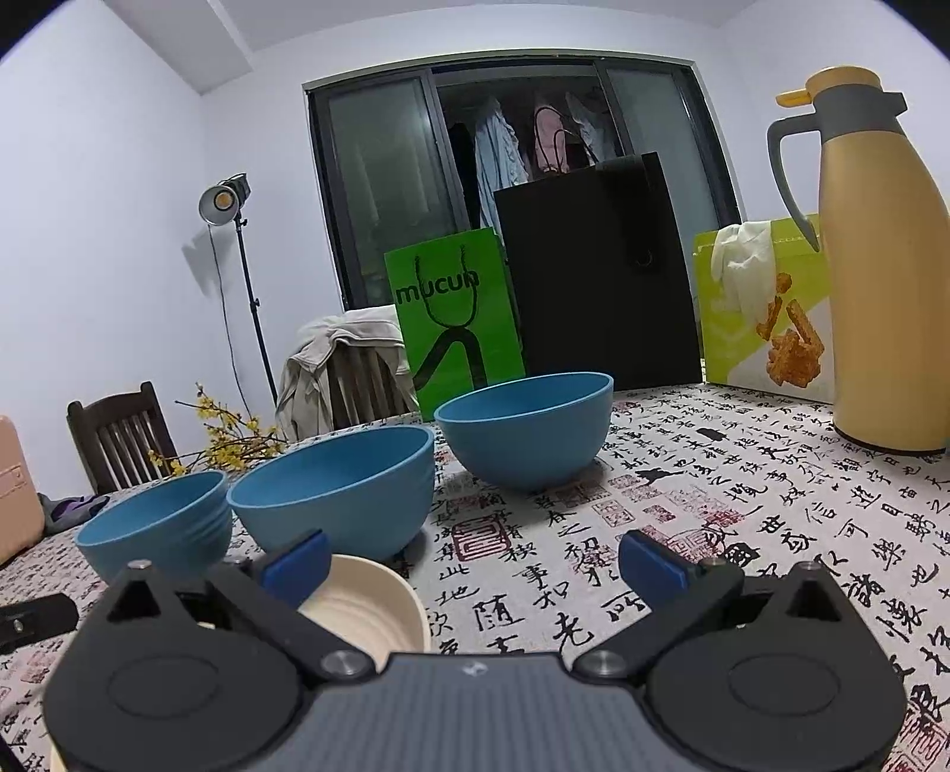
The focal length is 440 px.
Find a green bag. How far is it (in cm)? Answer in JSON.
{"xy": [450, 285], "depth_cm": 63.3}
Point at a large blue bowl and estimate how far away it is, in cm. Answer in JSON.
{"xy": [529, 432], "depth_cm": 29.7}
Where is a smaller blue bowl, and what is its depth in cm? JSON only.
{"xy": [176, 524], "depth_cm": 24.0}
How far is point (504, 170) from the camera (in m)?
2.457
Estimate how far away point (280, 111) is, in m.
1.689
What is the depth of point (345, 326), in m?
1.336
